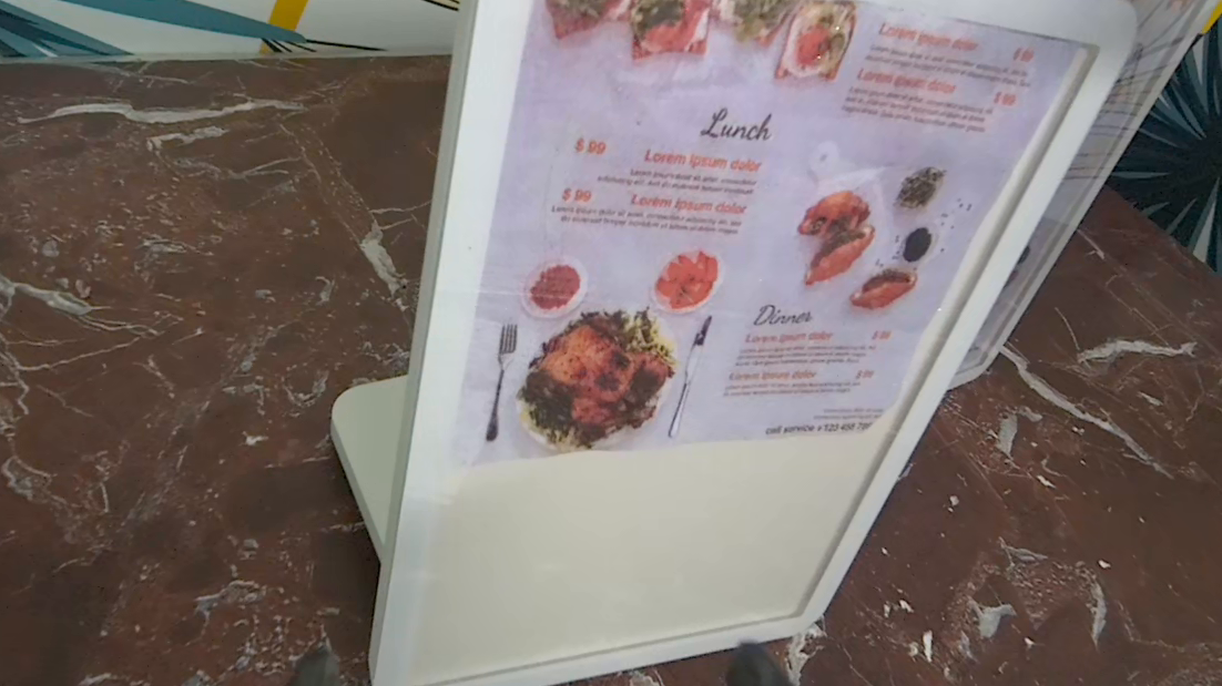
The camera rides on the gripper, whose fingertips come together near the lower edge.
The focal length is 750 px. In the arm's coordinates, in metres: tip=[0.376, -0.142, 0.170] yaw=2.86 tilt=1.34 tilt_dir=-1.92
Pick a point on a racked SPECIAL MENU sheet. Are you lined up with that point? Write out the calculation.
Racked SPECIAL MENU sheet: at (767, 151)
Spot straight below the gripper: below the image
Error right in the image: about 0.047 m
Error up in the image: about 0.100 m
Image right, in the arm's axes = (cos(yaw), sin(yaw)) = (cos(2.86), sin(2.86)) = (-0.961, 0.278)
Image up, in the arm's axes = (-sin(yaw), cos(yaw)) = (-0.278, -0.961)
Move = error right * image right + error up * image up = 0.047 * (-0.961, 0.278) + 0.100 * (-0.278, -0.961) = (-0.073, -0.083) m
New position = tip + move = (0.376, -0.142) + (-0.073, -0.083) = (0.303, -0.225) m
Length of the move = sqrt((-0.073)^2 + (-0.083)^2) = 0.111 m
Lined up (within 0.02 m)? 0.111 >= 0.02, so no
